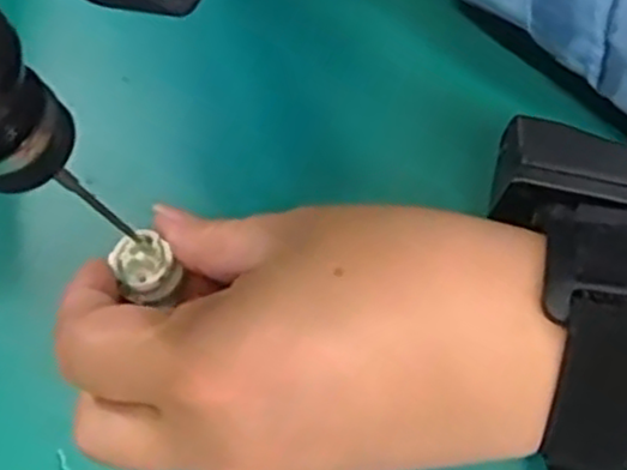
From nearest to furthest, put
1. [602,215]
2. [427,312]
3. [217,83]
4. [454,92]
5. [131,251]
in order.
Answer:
[427,312] → [602,215] → [131,251] → [454,92] → [217,83]

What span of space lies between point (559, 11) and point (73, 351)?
0.16m

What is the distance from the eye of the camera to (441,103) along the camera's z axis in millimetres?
291

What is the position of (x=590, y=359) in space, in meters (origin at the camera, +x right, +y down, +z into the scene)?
(0.062, 0.028, 0.184)

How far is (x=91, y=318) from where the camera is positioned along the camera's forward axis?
21.3 centimetres

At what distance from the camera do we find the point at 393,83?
0.30m

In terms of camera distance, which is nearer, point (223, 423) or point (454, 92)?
point (223, 423)

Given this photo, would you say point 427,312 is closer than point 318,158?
Yes

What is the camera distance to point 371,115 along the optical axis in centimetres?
30.3

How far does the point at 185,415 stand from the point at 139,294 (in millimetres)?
66

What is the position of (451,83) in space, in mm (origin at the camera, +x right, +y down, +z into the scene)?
(50, -55, 289)

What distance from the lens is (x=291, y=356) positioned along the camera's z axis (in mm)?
189

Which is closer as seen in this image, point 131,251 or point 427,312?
point 427,312

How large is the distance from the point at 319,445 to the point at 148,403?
0.04 meters

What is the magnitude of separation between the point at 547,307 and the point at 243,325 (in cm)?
7.0

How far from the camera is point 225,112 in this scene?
0.32 meters

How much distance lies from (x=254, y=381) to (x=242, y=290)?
0.02 metres

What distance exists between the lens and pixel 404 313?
18.9cm

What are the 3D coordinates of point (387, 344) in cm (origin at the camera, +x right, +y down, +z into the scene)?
(1.7, 2.5, 18.9)

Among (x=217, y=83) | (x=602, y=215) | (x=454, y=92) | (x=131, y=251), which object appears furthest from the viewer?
(x=217, y=83)

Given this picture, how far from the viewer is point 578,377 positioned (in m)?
0.19

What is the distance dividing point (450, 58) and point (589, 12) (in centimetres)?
8.6

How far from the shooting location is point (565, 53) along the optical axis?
24.8 centimetres
